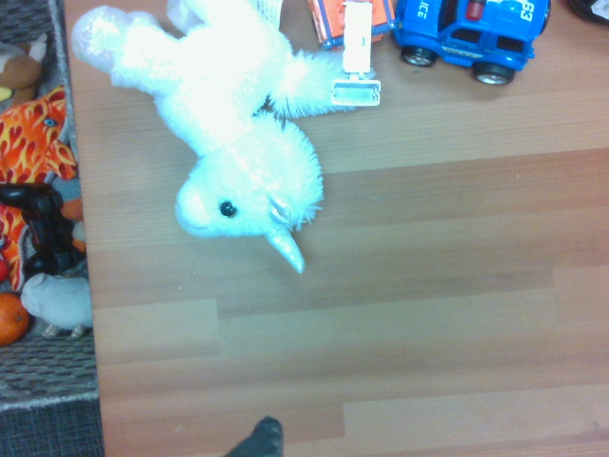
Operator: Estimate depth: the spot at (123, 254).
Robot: Approx. 0.444 meters.
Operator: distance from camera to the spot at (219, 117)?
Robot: Approx. 0.388 meters.
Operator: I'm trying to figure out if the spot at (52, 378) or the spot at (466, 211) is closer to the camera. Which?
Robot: The spot at (466, 211).
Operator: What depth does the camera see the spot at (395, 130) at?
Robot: Approx. 0.445 meters.
